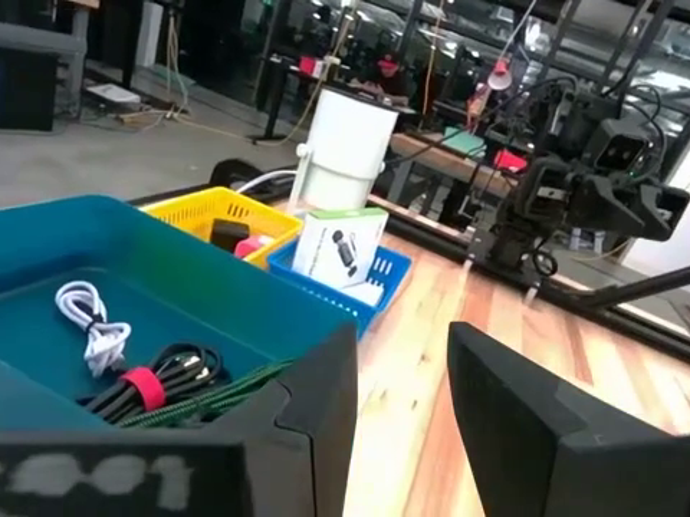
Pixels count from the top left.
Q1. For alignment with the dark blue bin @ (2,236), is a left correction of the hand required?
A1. Yes.

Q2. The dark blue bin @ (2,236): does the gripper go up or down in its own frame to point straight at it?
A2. Down.

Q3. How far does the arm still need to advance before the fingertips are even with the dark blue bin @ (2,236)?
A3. Approximately 21.7 centimeters.

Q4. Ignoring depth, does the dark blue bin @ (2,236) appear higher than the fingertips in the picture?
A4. Yes.

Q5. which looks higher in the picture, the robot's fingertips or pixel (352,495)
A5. The robot's fingertips.

